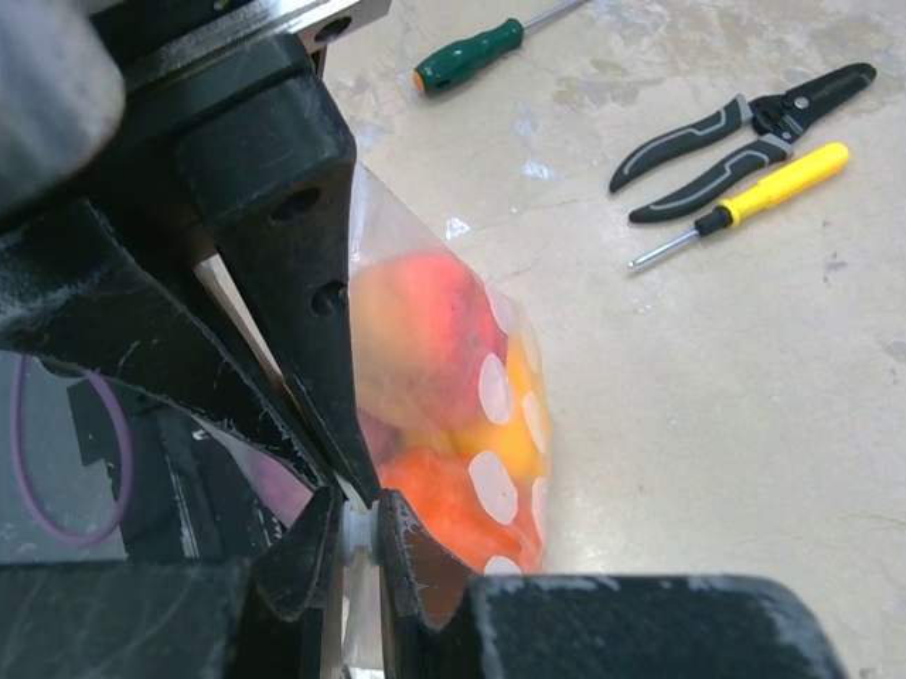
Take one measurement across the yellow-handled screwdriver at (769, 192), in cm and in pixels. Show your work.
Real size: about 14.5 cm
Edge pixels: (629, 268), (847, 150)
Size in pixels = sqrt((847 - 629)^2 + (268 - 150)^2) = 248 px
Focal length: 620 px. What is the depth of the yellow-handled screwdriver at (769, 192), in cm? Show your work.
Depth = focal length * real size / size in pixels = 620 * 14.5 / 248 = 36.2 cm
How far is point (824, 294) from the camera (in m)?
0.365
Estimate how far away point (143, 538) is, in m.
0.421
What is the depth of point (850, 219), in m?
0.373
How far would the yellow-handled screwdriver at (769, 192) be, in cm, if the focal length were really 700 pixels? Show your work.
Depth = focal length * real size / size in pixels = 700 * 14.5 / 248 = 40.9 cm
